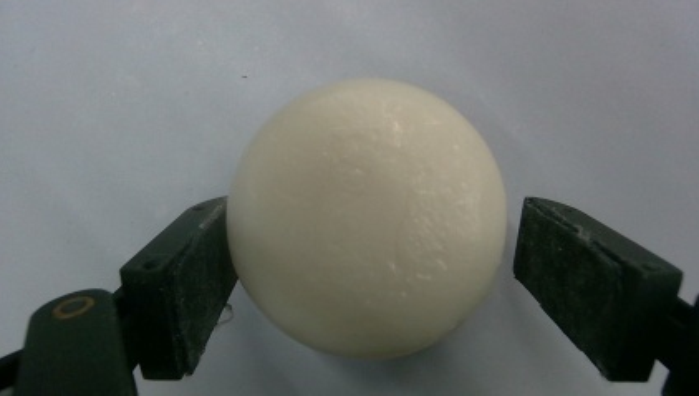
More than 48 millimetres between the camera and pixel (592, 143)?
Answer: yes
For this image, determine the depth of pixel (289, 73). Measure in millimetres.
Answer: about 111 millimetres
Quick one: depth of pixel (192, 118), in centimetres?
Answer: about 11.2 centimetres
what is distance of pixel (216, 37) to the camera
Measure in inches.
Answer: about 4.4 inches
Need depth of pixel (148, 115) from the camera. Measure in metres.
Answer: about 0.112 metres
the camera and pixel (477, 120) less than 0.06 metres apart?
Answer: no
